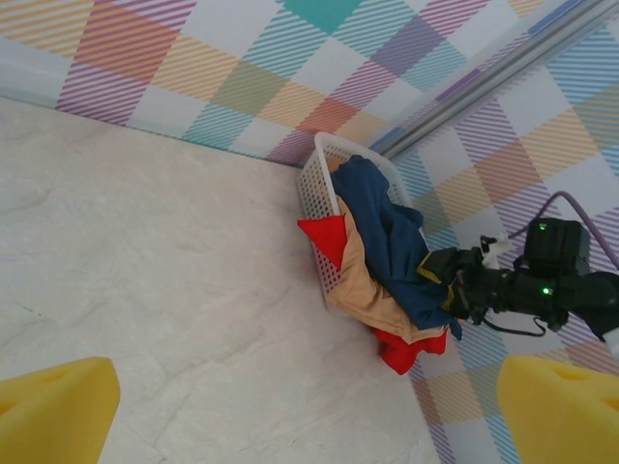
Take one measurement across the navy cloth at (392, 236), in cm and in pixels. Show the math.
Actual size ≈ 31.4 cm
Opposite edges: (358, 156), (431, 326)
Apparent size = sqrt((431 - 358)^2 + (326 - 156)^2) = 185 px
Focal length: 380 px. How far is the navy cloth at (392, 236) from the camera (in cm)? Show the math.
Distance = focal length * actual size / apparent size = 380 * 31.4 / 185 = 64.5 cm
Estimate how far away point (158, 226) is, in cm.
49.8
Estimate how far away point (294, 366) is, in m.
0.549
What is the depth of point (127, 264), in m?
0.448
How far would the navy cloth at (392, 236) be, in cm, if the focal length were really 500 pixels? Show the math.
Distance = focal length * actual size / apparent size = 500 * 31.4 / 185 = 84.9 cm
